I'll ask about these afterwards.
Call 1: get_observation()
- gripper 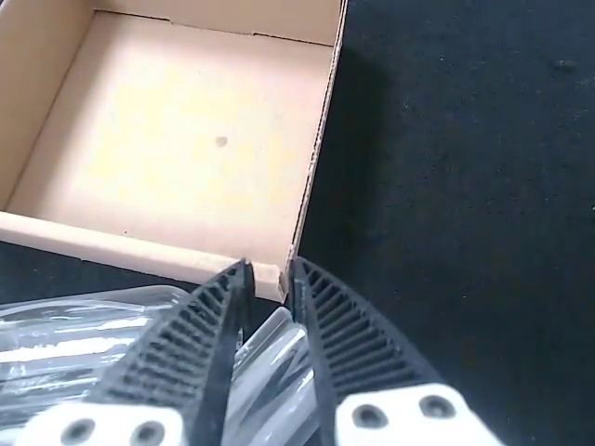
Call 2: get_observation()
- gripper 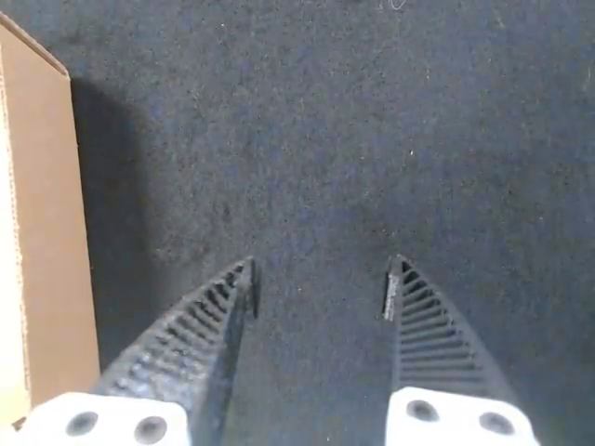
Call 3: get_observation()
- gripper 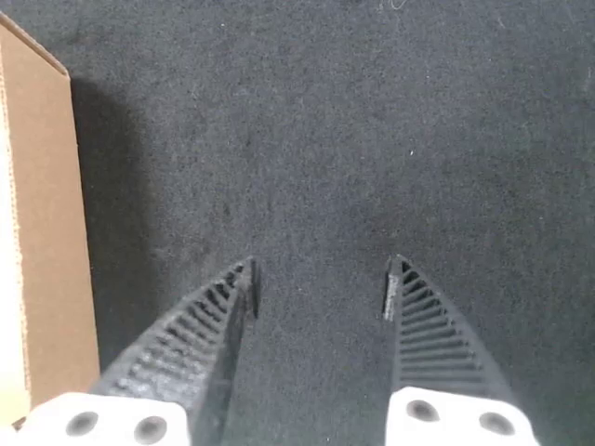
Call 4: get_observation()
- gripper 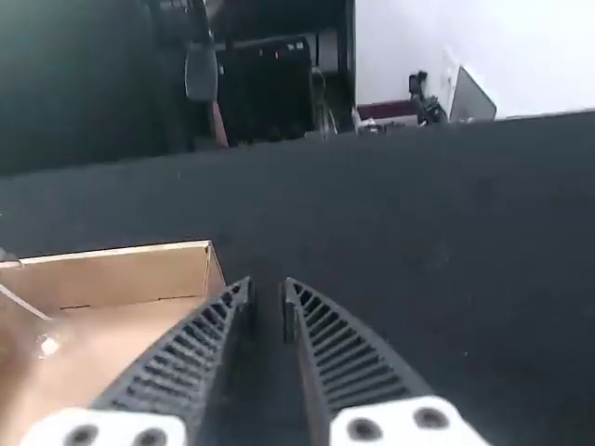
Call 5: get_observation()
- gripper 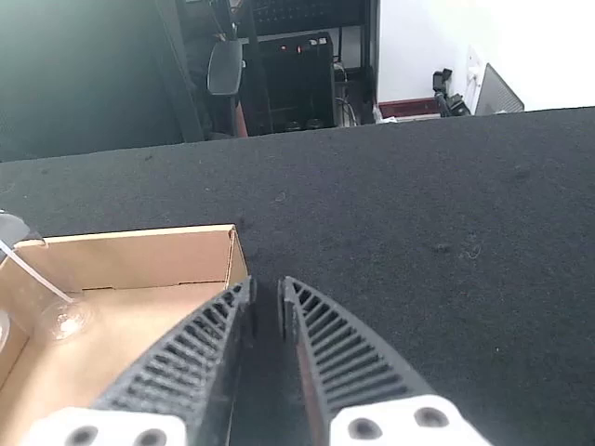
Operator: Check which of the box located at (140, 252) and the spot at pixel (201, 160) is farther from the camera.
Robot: spot at pixel (201, 160)
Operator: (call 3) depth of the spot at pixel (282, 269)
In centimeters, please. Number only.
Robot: 18.7
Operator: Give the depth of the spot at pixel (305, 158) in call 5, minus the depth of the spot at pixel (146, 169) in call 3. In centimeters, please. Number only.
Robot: 18.2
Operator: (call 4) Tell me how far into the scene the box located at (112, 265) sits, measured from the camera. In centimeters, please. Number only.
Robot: 26.4
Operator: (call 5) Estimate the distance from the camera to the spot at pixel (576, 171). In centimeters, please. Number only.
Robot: 32.7
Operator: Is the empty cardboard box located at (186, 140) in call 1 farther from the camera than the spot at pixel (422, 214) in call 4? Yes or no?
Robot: No.
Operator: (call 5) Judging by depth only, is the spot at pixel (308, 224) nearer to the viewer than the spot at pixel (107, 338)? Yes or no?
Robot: No.
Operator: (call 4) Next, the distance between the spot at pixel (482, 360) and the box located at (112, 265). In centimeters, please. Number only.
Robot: 22.7
